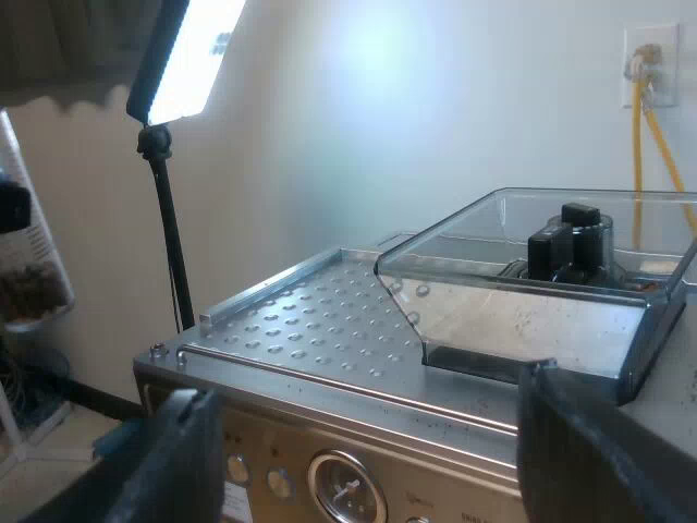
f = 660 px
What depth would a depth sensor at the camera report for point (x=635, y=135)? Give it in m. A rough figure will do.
approximately 1.04 m
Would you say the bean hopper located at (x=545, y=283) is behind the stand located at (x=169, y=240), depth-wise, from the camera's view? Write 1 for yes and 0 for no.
0
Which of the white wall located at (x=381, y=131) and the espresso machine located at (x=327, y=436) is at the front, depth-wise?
the espresso machine
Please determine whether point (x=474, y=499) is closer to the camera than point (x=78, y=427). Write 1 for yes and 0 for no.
1
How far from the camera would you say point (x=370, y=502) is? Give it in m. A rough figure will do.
approximately 0.31 m
